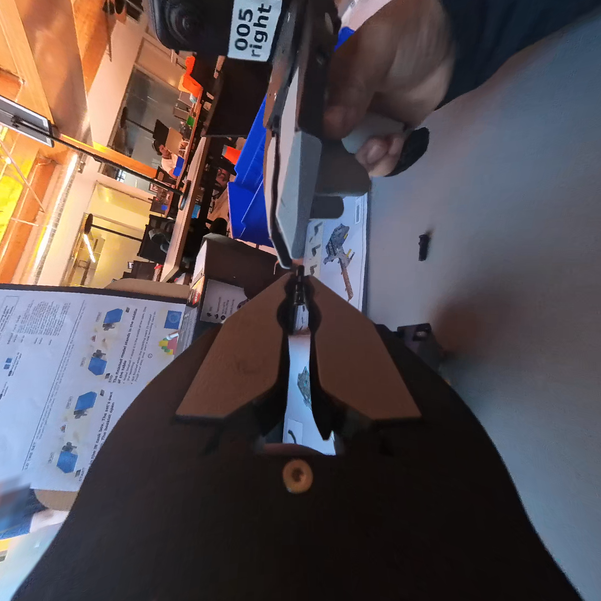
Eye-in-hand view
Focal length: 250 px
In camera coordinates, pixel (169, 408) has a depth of 66 mm.
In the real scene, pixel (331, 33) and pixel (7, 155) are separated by 6610 mm, point to point.
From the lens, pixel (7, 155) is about 4104 mm away.
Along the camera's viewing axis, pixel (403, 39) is 148 mm out.
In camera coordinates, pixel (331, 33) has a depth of 132 mm.
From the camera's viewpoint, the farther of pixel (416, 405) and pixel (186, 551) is pixel (416, 405).
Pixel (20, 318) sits 430 mm from the camera.
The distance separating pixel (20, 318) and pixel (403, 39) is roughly 634 mm.
